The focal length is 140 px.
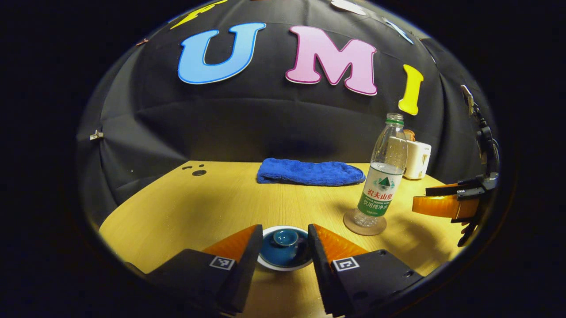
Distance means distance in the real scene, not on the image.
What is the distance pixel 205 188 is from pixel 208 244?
21.3 centimetres

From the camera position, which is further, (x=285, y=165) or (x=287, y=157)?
(x=287, y=157)

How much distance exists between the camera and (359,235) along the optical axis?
17.7cm

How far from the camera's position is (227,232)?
0.190m

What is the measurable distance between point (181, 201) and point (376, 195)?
39.1cm

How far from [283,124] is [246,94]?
16.5 cm

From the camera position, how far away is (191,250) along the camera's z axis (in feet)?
0.205

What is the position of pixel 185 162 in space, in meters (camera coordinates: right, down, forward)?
(-0.446, 0.009, 0.529)

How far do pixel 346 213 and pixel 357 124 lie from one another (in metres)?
0.367

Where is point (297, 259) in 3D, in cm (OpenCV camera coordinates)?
(1.4, 10.5, 10.0)

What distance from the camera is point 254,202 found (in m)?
0.288

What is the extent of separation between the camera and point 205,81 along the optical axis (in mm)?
315

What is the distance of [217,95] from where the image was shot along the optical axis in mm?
366

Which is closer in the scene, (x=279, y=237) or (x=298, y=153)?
(x=279, y=237)

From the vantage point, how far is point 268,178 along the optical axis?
393 mm

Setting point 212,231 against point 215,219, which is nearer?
point 212,231

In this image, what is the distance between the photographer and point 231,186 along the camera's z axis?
14.25 inches

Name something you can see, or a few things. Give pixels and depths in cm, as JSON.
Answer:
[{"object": "pale wooden table", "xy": [212, 207], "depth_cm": 25.3}]
